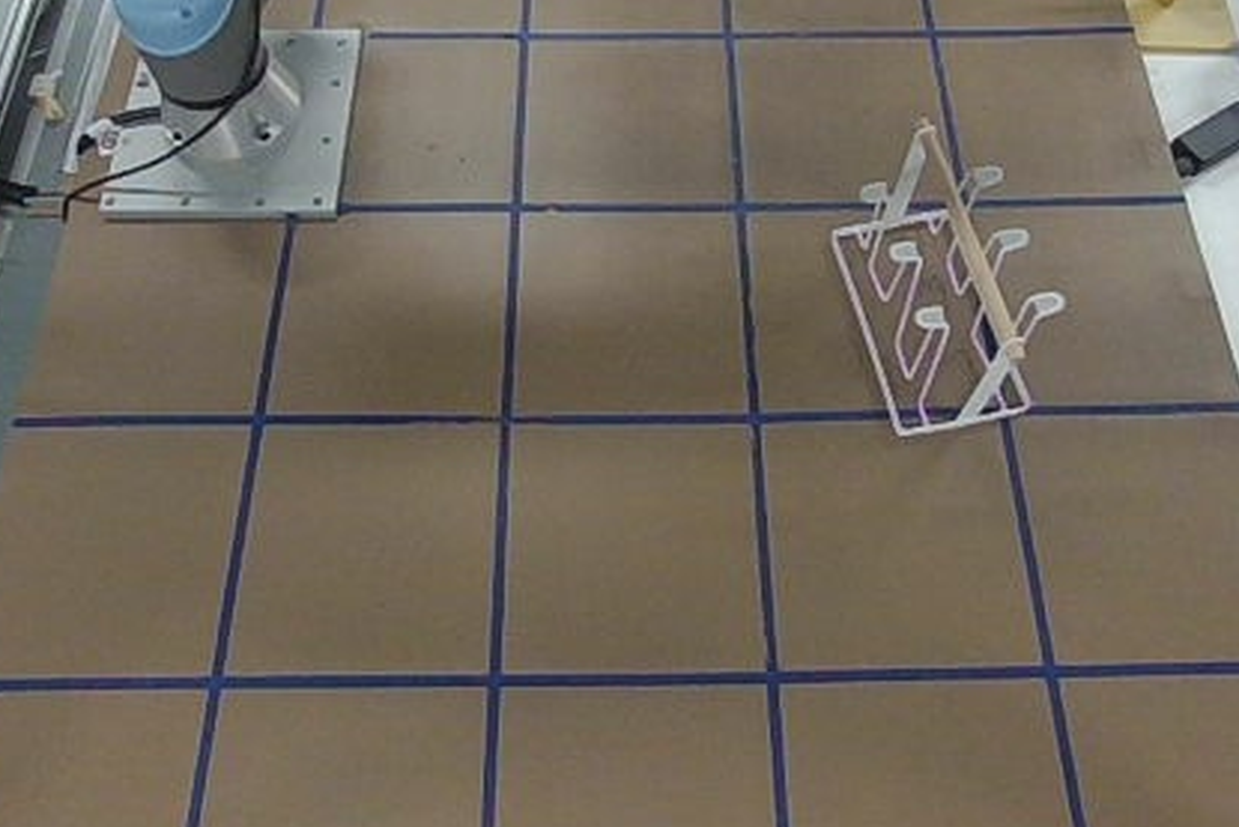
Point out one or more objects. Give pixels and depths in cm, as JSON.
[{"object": "white wire cup rack", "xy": [932, 326], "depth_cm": 94.7}, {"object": "black power adapter", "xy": [1195, 147], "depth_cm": 127.7}]
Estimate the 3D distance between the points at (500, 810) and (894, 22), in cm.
93.8
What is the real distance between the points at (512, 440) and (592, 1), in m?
0.560
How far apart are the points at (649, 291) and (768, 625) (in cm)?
34.7
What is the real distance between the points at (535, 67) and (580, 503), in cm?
51.8
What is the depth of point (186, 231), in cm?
117.0
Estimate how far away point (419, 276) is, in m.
1.145
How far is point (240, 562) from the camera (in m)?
0.998
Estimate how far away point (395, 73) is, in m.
1.273
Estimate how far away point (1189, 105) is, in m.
1.340
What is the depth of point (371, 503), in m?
1.024
